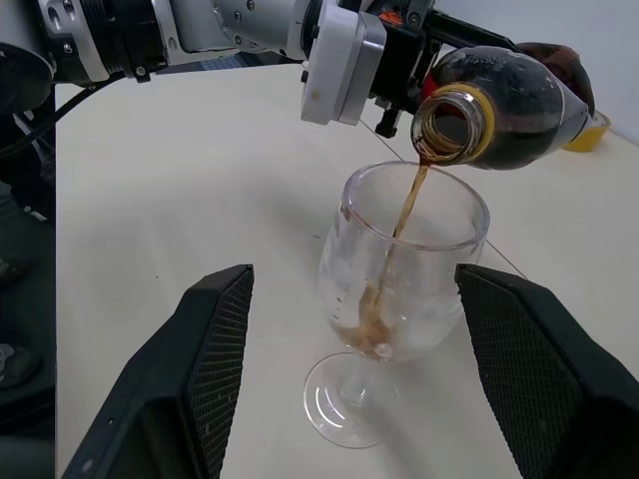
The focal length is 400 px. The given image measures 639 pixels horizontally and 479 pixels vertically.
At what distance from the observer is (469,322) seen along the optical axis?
0.320 ft

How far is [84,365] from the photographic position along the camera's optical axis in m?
0.272

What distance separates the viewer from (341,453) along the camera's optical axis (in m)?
0.249

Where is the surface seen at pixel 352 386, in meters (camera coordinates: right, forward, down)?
(0.025, 0.281, 0.103)

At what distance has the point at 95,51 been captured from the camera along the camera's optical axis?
0.226 meters

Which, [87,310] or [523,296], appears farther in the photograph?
[87,310]

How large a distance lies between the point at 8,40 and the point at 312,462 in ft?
0.965

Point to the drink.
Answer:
(404,214)

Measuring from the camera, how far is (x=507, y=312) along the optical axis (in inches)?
3.06

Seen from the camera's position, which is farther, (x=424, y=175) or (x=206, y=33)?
(x=206, y=33)

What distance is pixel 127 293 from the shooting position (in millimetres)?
316

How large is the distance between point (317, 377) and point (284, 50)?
0.221m

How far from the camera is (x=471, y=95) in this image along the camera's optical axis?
0.150 m

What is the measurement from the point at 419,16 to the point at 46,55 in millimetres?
209

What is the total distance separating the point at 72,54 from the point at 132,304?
0.599 ft

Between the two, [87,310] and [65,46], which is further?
[87,310]

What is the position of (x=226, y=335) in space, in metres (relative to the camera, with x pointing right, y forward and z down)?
(-0.018, 0.076, 0.018)

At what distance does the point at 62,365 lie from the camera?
0.271 meters
